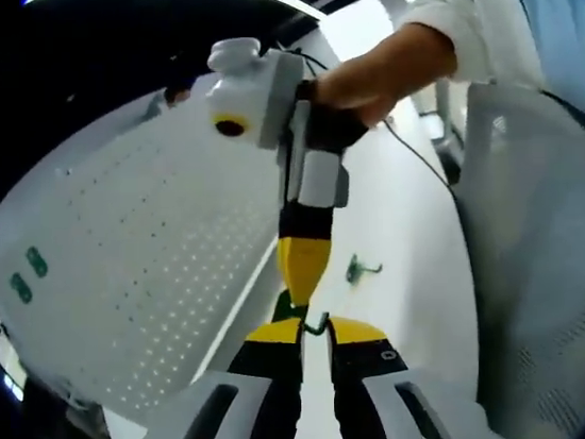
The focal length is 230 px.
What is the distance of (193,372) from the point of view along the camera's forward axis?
0.289 meters

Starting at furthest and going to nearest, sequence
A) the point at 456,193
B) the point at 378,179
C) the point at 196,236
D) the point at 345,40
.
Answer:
the point at 345,40 > the point at 378,179 > the point at 196,236 > the point at 456,193

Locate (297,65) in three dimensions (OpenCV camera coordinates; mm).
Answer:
(1, -106, 131)

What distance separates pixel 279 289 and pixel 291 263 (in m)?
0.269

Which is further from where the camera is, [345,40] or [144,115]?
[345,40]

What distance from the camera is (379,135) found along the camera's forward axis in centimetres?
67.5

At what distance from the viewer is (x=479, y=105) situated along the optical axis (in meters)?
0.167

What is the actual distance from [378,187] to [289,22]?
5.454 metres

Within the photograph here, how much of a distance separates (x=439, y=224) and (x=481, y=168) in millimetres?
103

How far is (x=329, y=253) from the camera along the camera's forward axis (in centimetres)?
12.9

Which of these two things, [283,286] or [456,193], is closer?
[456,193]

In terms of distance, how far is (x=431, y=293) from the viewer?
8.10 inches

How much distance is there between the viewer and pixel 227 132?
6.17 inches

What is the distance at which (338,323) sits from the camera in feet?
0.307

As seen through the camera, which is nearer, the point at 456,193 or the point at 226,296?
the point at 456,193

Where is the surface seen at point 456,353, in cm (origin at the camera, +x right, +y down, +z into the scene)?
(14.6, 12.6, 13.8)

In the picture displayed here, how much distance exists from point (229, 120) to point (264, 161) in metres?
0.409

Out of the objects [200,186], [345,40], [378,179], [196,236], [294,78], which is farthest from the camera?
[345,40]

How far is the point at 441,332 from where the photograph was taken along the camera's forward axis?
0.165 meters

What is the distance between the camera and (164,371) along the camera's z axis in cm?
25.3

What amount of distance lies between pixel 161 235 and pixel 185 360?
20.9 centimetres

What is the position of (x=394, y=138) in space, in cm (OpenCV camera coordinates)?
(29.2, -23.5, 58.0)

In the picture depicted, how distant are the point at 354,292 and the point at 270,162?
400mm
